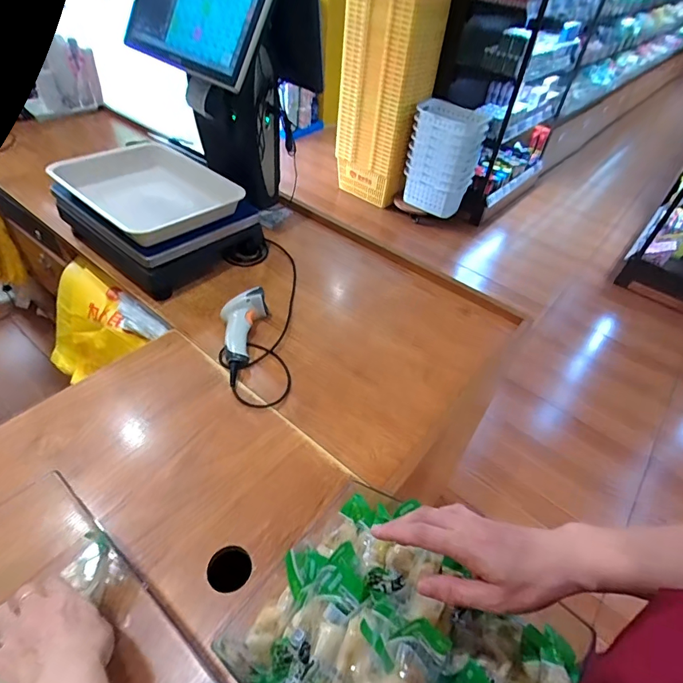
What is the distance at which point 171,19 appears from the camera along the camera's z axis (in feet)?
2.684

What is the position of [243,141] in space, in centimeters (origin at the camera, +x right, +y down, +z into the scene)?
(-20.9, -42.8, 92.3)

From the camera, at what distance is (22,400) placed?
1525 mm

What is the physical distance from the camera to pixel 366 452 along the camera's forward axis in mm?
642

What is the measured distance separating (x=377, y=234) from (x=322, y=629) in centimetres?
235.3

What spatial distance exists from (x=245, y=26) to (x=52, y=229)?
657 mm

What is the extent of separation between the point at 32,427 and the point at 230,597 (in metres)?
0.383

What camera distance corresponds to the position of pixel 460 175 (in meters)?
2.442

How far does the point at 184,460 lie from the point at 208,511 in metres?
0.088

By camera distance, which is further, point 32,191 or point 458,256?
point 458,256

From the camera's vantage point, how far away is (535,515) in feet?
4.885

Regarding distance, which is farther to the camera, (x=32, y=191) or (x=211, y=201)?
(x=32, y=191)

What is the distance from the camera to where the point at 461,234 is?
2.665m

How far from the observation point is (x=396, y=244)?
8.696 feet

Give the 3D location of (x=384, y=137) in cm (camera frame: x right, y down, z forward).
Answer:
(25.8, -121.6, 257.9)

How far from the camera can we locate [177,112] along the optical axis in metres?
1.611

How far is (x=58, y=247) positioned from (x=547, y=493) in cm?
169.4

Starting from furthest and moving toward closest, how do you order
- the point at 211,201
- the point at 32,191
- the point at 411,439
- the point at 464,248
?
the point at 464,248
the point at 32,191
the point at 211,201
the point at 411,439

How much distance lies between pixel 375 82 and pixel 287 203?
1789 mm

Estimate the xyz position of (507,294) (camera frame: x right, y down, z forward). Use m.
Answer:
(0.937, -0.264, 2.439)

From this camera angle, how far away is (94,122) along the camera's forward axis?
59.22 inches

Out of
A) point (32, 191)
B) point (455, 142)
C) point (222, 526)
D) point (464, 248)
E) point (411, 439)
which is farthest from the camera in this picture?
point (464, 248)

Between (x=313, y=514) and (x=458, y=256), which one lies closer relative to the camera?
(x=313, y=514)
